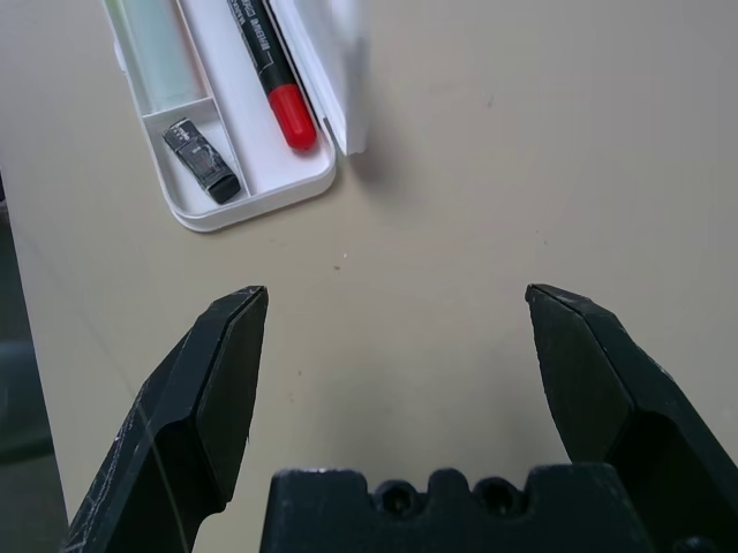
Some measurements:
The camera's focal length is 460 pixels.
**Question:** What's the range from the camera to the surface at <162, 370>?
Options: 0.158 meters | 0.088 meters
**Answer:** 0.088 meters

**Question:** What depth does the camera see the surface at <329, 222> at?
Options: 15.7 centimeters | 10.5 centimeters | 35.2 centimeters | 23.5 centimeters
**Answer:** 23.5 centimeters

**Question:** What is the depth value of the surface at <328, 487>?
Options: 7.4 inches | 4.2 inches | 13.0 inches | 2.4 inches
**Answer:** 2.4 inches

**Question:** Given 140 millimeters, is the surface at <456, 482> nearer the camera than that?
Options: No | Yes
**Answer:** Yes

